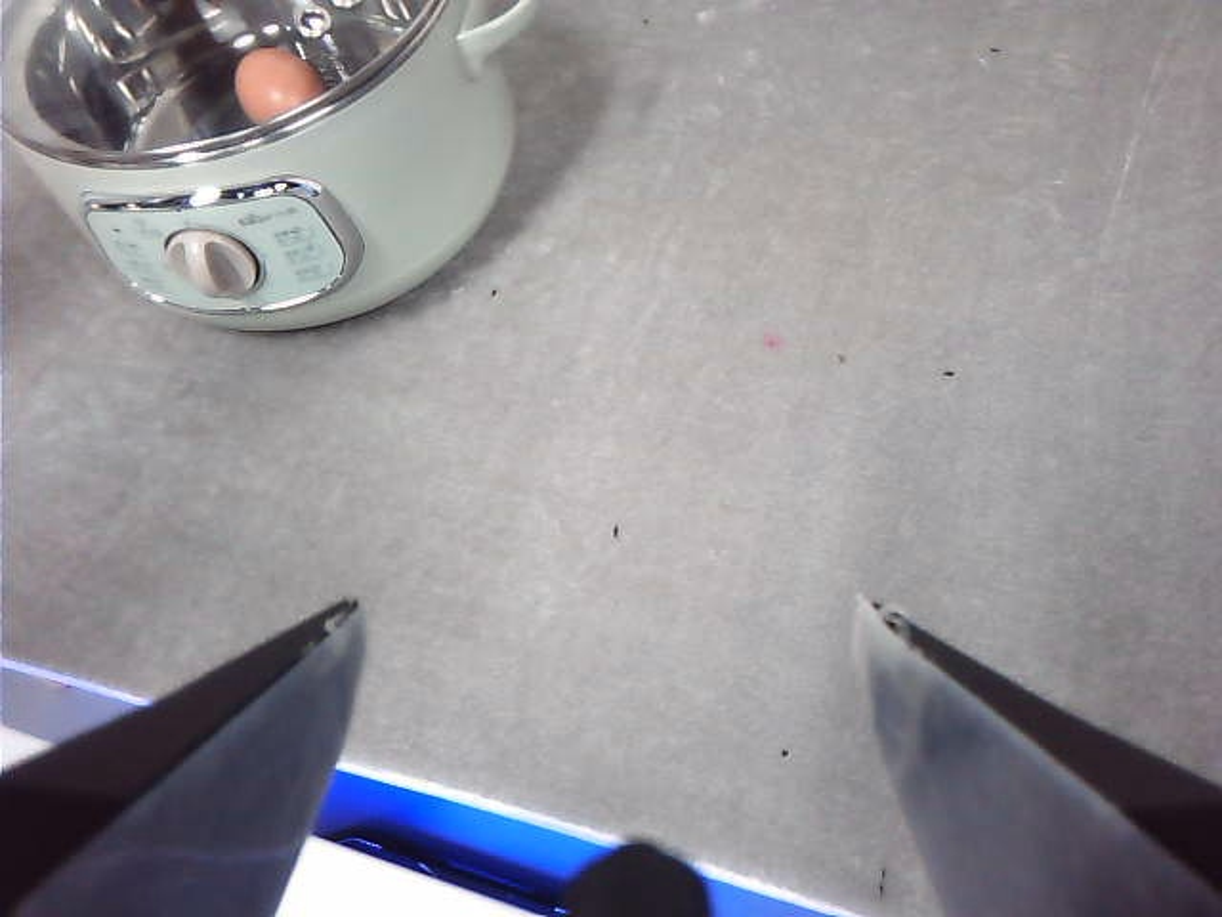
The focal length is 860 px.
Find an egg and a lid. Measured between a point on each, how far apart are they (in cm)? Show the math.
Egg: at (273, 81), depth ≈ 45.4 cm
Lid: at (111, 81), depth ≈ 44.6 cm
Gap in the image plane ≈ 8.1 cm
Depth gap = 45.4 − 44.6 = 0.8 cm
Distance = √(gap in the image plane² + depth gap²) = √(8.1² + 0.8²) = 8.1 cm
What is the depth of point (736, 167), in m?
0.509
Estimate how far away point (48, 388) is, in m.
0.478
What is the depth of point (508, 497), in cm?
42.3
